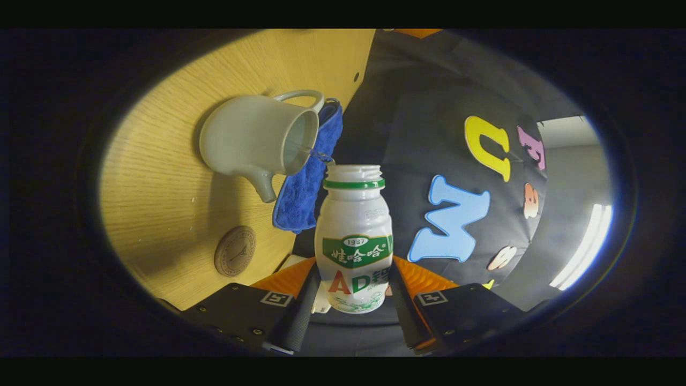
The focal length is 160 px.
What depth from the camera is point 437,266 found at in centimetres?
48.5

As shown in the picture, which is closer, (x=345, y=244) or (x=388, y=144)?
(x=345, y=244)

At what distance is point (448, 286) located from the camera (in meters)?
0.08

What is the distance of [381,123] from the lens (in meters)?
0.46

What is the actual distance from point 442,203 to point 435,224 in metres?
0.08

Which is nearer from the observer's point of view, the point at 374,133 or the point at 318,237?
the point at 318,237

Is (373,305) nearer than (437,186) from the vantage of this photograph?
Yes

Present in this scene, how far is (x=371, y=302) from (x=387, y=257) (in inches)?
2.28

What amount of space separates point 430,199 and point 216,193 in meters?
0.52

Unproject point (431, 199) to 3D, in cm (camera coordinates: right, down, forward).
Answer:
(28.0, -2.3, 45.8)

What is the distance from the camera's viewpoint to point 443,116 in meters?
0.43

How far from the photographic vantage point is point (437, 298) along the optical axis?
0.205ft

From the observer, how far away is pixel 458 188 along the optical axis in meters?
0.45

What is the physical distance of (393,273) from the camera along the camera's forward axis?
11.7 cm

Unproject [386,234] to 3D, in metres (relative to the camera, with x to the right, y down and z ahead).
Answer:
(0.029, 0.021, 0.105)

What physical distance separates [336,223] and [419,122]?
561mm

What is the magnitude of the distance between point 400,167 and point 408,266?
41.1 cm

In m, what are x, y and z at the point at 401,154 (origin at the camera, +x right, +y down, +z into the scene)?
(0.181, -0.183, 0.457)

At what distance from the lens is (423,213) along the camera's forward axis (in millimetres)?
465

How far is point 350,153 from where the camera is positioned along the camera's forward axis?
454 millimetres
